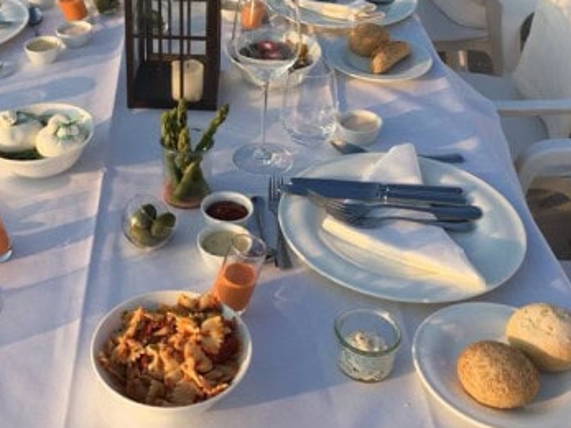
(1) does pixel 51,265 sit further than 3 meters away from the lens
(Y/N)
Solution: N.
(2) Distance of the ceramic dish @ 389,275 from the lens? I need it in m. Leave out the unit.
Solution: 1.25
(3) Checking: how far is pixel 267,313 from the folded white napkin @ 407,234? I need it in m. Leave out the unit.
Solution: 0.18
